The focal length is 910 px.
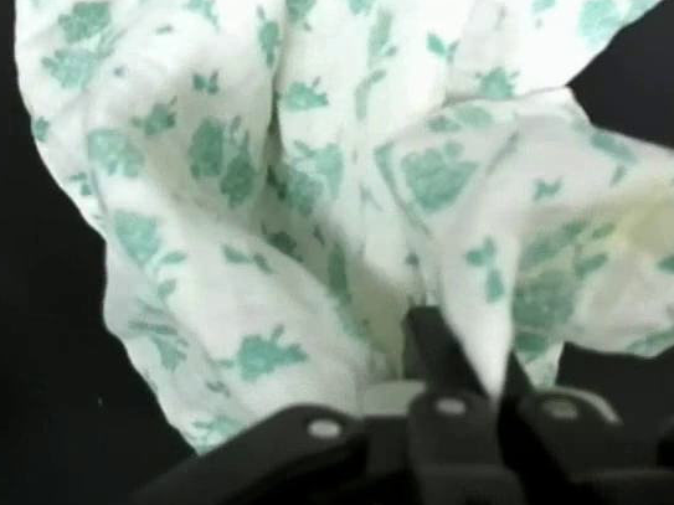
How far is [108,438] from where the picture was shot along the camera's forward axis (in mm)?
347

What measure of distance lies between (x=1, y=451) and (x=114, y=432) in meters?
0.05

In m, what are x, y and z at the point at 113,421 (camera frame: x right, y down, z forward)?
(-0.085, 0.065, 0.342)

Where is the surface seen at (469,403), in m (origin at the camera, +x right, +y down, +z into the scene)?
(0.019, 0.022, 0.130)

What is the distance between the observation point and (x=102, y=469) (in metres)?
0.36

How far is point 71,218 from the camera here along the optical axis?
0.29 meters

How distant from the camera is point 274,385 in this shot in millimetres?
156

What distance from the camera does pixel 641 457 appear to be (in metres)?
0.12

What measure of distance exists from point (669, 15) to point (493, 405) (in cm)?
17.4

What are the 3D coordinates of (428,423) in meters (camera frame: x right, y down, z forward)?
(0.012, 0.023, 0.124)

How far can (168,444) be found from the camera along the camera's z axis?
349 mm

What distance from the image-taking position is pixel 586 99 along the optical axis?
28.0cm

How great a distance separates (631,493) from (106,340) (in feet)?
0.81

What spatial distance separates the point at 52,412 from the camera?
13.36 inches

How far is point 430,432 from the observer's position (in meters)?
0.12
